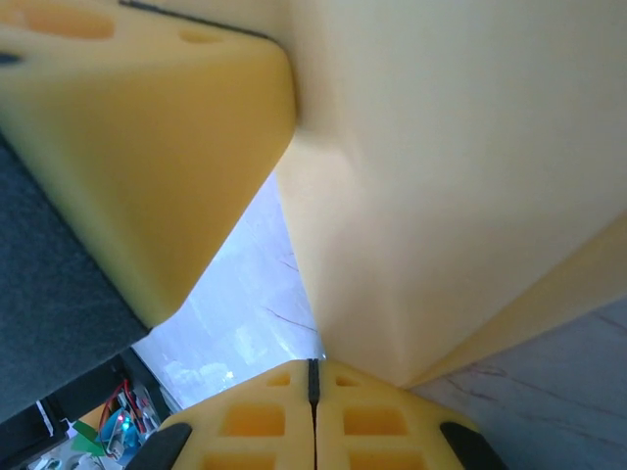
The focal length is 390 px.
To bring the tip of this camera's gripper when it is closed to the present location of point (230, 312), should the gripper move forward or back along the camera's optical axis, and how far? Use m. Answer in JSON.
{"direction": "forward", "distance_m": 0.034}

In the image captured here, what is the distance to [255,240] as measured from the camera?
94 millimetres

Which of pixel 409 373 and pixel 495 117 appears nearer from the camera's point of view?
pixel 495 117

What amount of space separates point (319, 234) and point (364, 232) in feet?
0.038

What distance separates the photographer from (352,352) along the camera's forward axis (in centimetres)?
8.1

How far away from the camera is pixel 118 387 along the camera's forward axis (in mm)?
370

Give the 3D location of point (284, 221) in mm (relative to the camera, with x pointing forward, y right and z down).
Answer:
(82, -5, -3)

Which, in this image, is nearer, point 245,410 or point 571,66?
point 571,66

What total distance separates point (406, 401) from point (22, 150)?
67mm

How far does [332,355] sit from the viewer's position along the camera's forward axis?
87mm

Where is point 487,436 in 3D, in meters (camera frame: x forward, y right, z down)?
(0.063, 0.029, 0.033)

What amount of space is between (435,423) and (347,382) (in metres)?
0.020

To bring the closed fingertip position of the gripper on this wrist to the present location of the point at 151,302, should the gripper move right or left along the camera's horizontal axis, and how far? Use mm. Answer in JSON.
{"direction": "left", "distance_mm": 21}

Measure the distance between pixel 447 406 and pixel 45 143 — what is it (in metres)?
0.069

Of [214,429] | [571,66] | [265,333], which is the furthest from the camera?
[265,333]

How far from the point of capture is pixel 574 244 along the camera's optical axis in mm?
41

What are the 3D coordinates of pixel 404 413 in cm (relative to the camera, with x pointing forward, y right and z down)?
(6.6, 1.6, 3.0)

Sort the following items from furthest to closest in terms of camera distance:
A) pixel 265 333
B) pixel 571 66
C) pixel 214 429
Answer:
1. pixel 265 333
2. pixel 214 429
3. pixel 571 66

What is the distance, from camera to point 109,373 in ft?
1.188

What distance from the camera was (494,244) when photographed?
1.90 inches

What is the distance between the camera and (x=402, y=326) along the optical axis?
0.066m

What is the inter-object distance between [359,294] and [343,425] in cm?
2.2

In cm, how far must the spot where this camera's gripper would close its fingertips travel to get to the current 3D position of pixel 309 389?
1.9

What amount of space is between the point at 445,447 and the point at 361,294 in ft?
0.090

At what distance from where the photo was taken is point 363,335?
0.247ft

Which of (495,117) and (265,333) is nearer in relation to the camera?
(495,117)

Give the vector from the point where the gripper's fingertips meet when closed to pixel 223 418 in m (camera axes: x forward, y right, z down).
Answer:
(-0.027, -0.016, -0.004)
